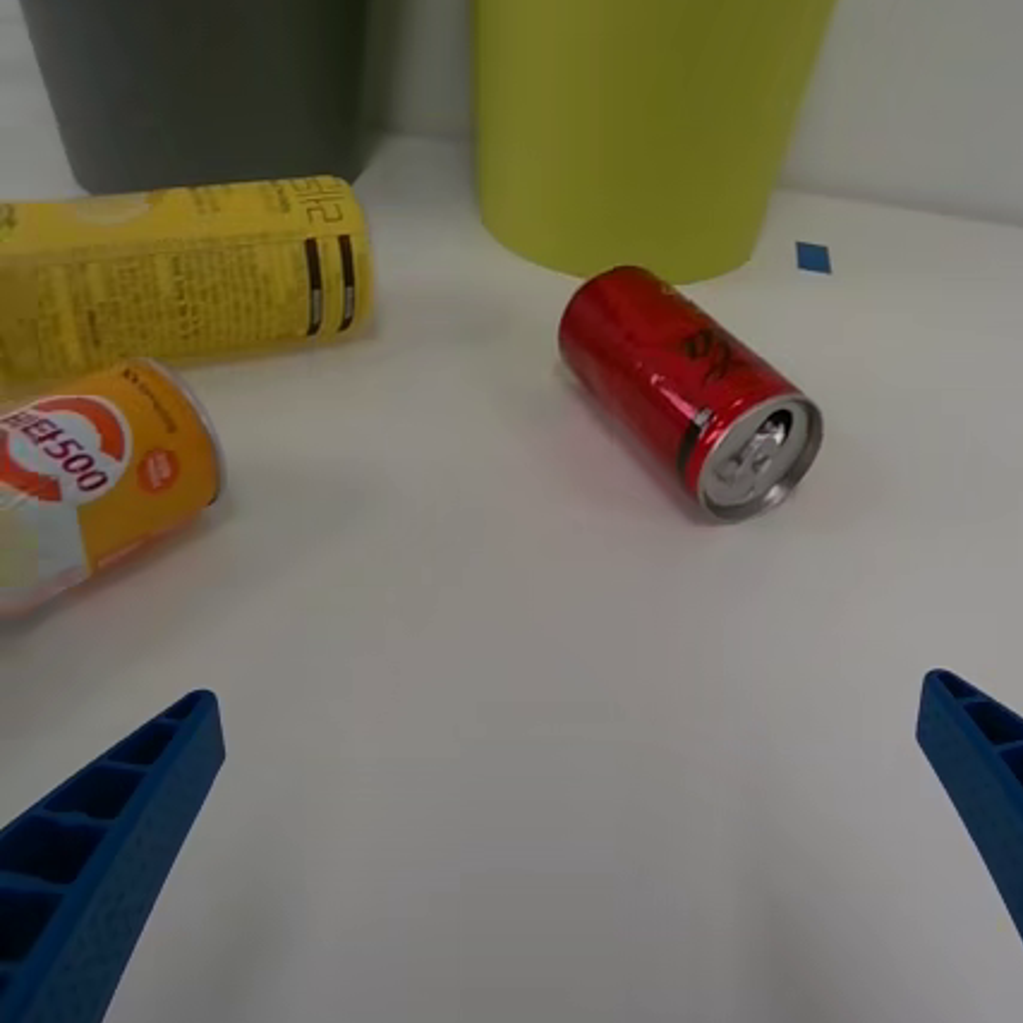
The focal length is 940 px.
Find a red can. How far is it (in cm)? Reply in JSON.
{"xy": [731, 430], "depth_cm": 30.5}
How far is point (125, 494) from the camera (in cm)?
26.0
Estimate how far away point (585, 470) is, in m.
0.351
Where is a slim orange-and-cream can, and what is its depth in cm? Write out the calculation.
Location: (94, 473)
Edge pixels: (44, 397), (124, 557)
Apparent size = sqrt((124 - 44)^2 + (557 - 397)^2) = 179 px
Real size: about 5.1 cm
Distance from the camera = focal length * real size / apparent size = 940 * 5.1 / 179 = 26.8 cm
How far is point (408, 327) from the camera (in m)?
0.421
